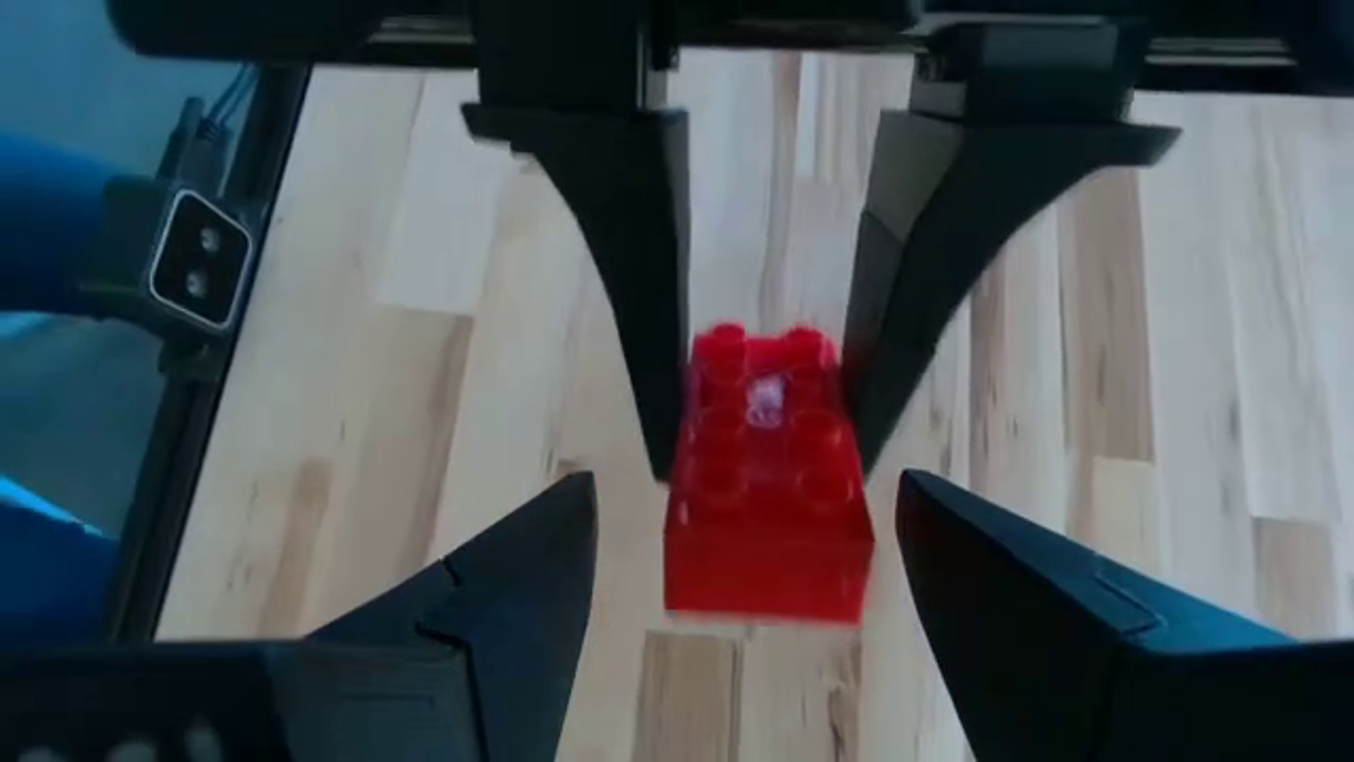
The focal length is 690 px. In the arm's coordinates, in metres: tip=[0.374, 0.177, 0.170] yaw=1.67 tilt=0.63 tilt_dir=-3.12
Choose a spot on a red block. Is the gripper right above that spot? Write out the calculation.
Red block: pixel (769, 538)
Spot straight below the gripper: (755, 499)
Offset right in the picture ≈ 0.000 m
Offset up in the picture ≈ -0.006 m
Picture right, in the arm's axes = (cos(yaw), sin(yaw)) = (cos(1.67), sin(1.67)) = (-0.099, 0.995)
Picture up, in the arm's axes = (-sin(yaw), cos(yaw)) = (-0.995, -0.099)
Move = offset right × picture right + offset up × picture up = 0.000 × (-0.099, 0.995) + (-0.006) × (-0.995, -0.099) = (0.006, 0.001) m
Target = tip + move = (0.374, 0.177) + (0.006, 0.001) = (0.380, 0.178) m
Length of the move = √(0.006² + 0.001²) = 0.006 m
Lined up (within 0.02 m)? 0.006 < 0.02, so yes
